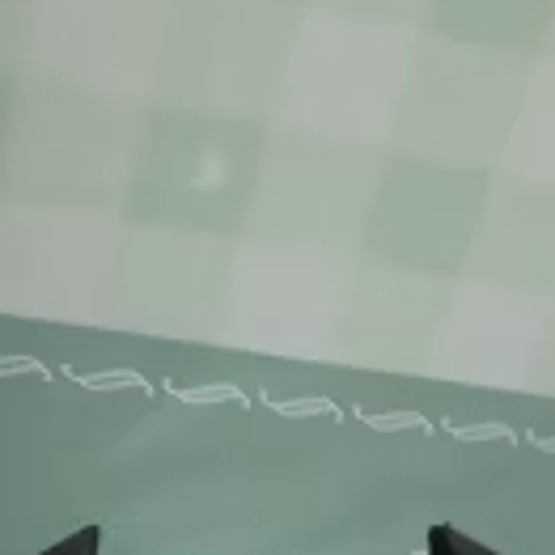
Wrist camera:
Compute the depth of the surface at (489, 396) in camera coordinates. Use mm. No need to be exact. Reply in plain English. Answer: About 381 mm from the camera.
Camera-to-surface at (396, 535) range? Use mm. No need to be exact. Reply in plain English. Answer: It's 391 mm away.
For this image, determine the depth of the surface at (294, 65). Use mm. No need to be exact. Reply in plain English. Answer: Somewhere near 324 mm.
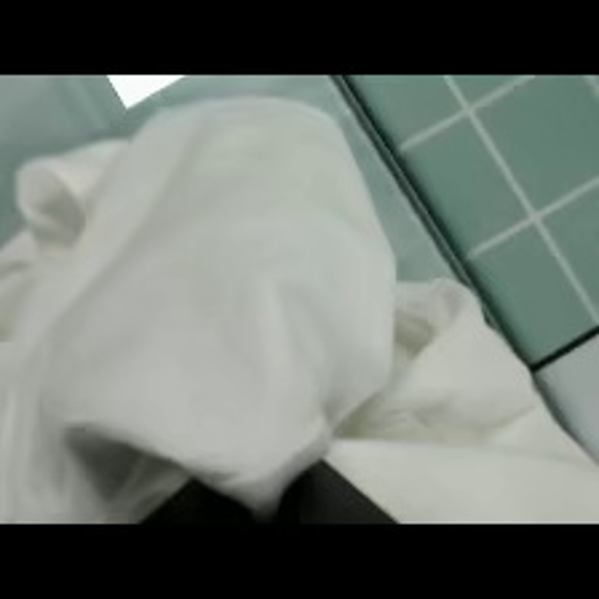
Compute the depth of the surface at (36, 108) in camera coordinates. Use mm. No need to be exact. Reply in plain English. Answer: About 270 mm from the camera.
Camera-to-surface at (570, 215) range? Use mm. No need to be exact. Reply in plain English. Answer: It's 264 mm away.
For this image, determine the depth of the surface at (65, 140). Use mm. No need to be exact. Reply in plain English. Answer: Somewhere near 274 mm.
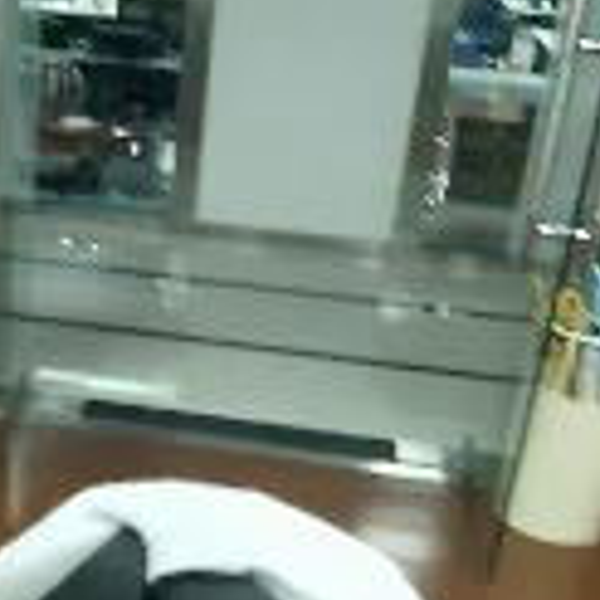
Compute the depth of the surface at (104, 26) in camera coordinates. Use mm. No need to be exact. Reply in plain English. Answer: About 1487 mm from the camera.
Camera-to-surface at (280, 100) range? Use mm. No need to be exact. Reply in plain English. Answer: It's 1519 mm away.
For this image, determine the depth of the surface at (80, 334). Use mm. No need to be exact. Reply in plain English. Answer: Somewhere near 1633 mm.
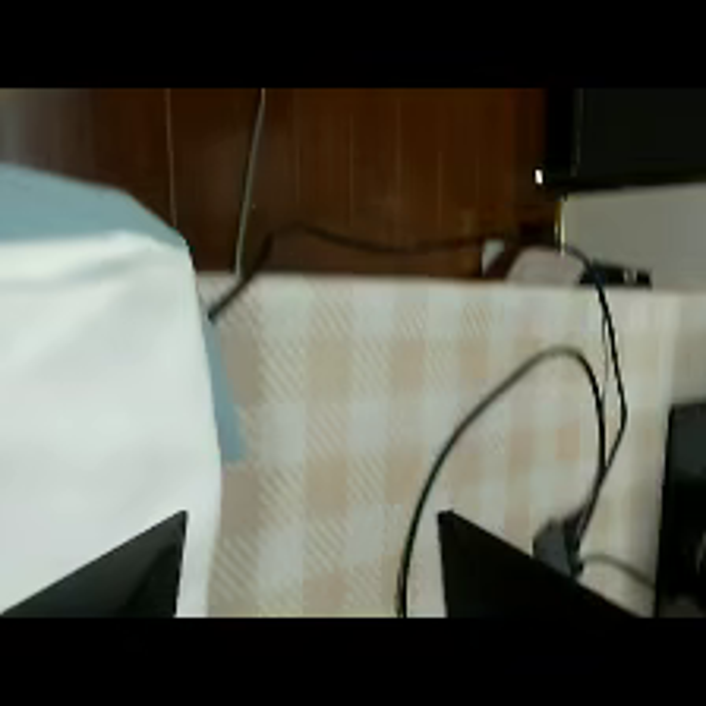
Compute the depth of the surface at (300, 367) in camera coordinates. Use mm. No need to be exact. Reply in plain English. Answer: About 376 mm from the camera.
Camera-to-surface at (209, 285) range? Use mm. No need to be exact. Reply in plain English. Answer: It's 338 mm away.
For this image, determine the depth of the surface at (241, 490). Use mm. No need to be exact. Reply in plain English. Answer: Somewhere near 358 mm.
